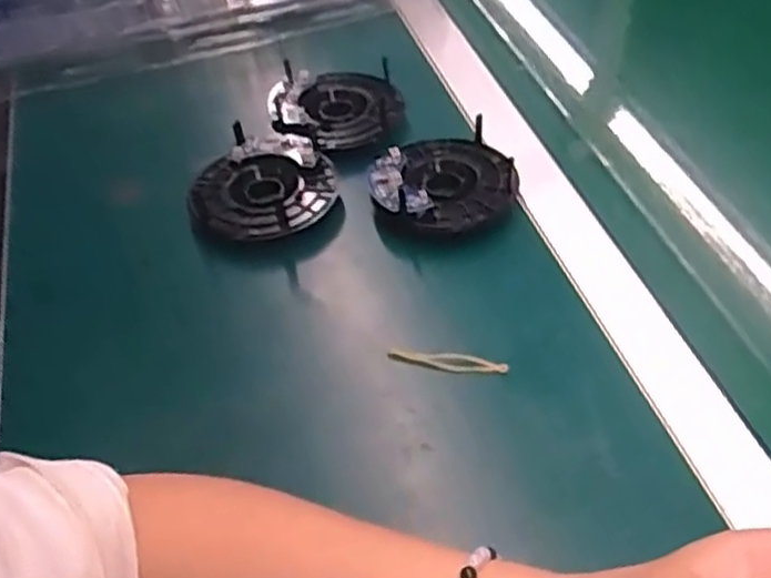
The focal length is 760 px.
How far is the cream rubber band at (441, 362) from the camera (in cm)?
44.4
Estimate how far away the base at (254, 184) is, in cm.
53.1
